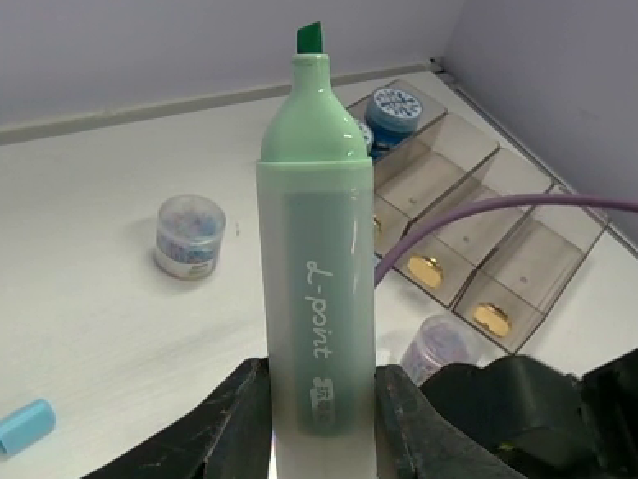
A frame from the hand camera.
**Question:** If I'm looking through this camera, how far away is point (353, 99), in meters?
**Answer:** around 0.875 meters

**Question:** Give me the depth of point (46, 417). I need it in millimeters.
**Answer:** around 451 millimeters

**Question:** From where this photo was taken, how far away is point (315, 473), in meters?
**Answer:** around 0.141 meters

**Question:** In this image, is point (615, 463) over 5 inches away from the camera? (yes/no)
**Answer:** yes

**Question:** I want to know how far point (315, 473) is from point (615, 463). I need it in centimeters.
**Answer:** around 19.2 centimeters

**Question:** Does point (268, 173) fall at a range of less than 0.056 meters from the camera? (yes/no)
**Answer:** no

